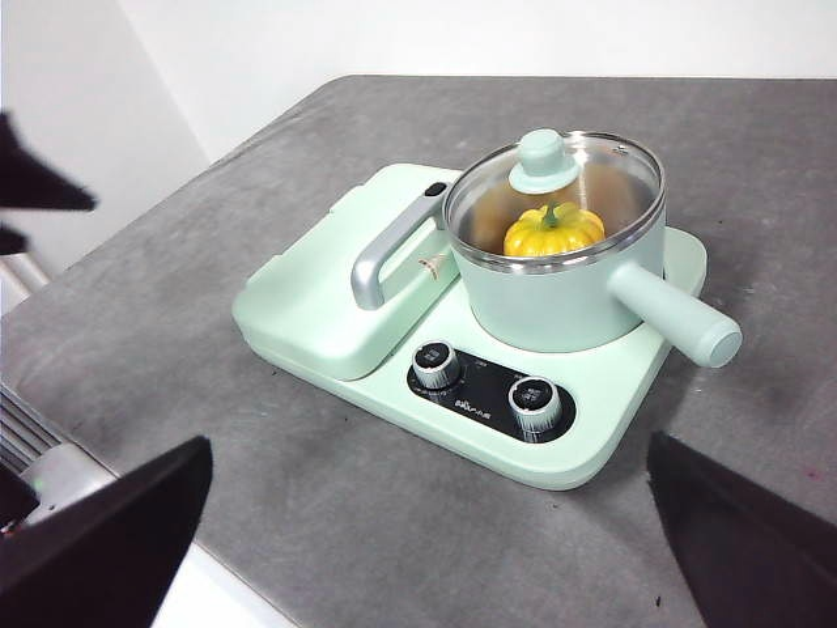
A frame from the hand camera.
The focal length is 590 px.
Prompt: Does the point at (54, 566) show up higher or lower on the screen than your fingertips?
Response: lower

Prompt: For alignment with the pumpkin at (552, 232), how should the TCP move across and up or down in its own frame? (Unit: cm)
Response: right: 9.4 cm and down: 3.4 cm

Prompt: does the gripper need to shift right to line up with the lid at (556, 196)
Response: yes

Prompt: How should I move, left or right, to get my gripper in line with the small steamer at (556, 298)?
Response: right

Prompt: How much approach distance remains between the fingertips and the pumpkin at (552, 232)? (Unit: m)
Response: 0.337 m

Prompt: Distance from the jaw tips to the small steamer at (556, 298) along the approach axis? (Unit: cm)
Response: 26.4 cm

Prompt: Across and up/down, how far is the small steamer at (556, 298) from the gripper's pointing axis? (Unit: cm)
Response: right: 8.5 cm and down: 6.1 cm

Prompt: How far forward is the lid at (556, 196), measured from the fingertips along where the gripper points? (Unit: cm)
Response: 34.6 cm

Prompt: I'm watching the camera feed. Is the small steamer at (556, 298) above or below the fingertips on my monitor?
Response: above

